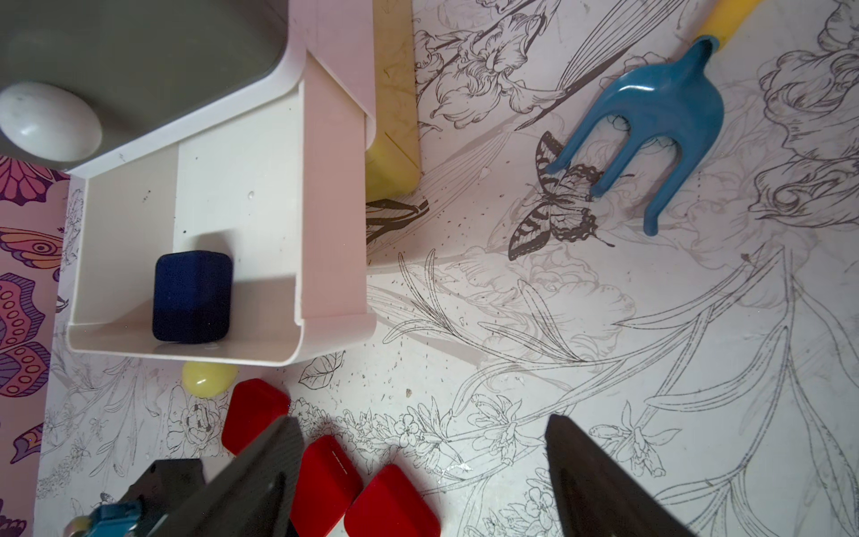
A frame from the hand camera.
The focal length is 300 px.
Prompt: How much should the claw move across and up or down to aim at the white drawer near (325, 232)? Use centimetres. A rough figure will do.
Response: left 5 cm and up 3 cm

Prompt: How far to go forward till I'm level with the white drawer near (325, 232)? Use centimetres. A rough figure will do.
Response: about 7 cm

